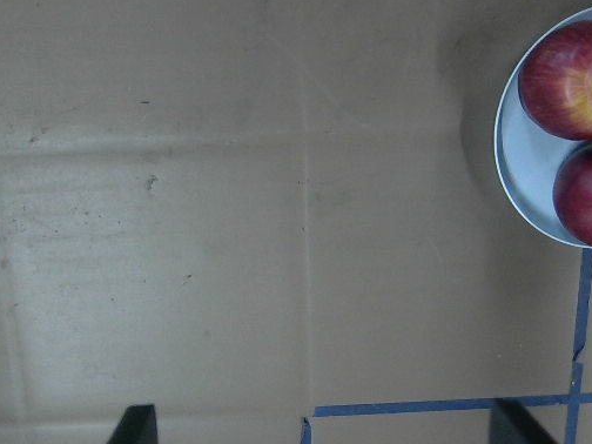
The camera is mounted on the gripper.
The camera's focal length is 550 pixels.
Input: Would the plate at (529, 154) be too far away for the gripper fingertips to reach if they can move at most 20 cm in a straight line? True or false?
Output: true
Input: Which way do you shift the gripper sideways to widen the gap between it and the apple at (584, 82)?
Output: left
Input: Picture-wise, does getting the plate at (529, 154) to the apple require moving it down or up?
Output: up
